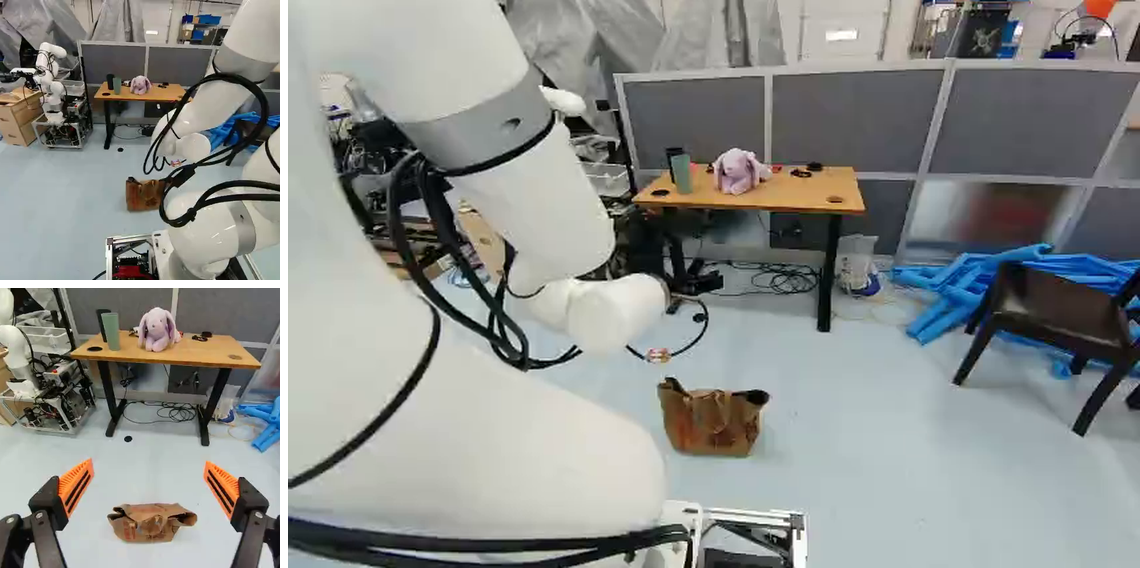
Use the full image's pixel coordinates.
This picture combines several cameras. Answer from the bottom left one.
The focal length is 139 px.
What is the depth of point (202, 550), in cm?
74.8
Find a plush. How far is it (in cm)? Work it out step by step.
Position in the image: (157, 330)
Endpoints: (138, 339), (174, 321)
Apparent size = √((174 − 138)² + (339 − 321)²) = 40 px
Real size ≈ 23.5 cm
Distance from the camera = focal length × real size ÷ apparent size = 139 × 23.5 ÷ 40 = 81.7 cm
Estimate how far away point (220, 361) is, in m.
0.750
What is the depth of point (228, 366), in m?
0.753
